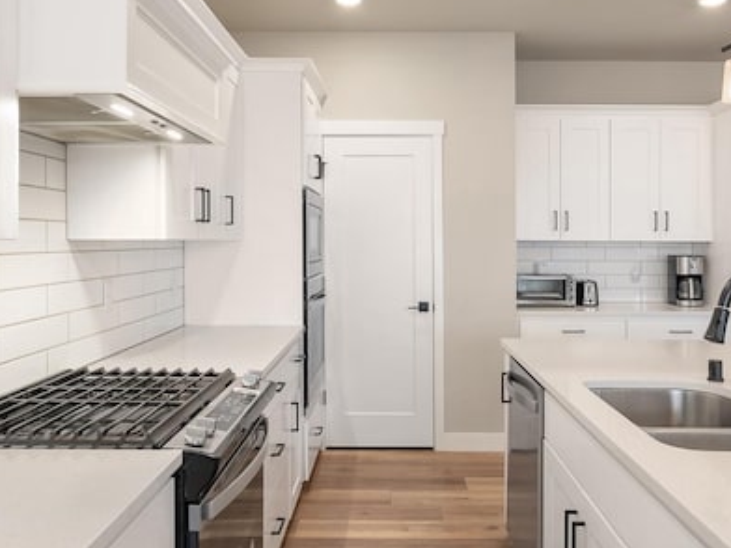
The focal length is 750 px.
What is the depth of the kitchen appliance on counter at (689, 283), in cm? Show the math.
Opposite edges: (687, 254), (687, 306)
Real size ≈ 36.0 cm
Size in the image = 306 - 254 = 52 px
Depth = focal length × real size / size in the image = 750 × 36.0 / 52 = 519.2 cm
